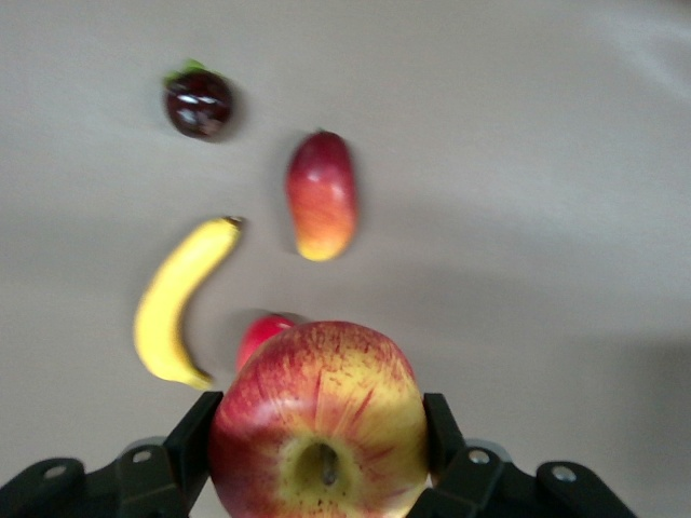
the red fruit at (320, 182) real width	6.4cm.
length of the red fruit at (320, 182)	11.5cm.
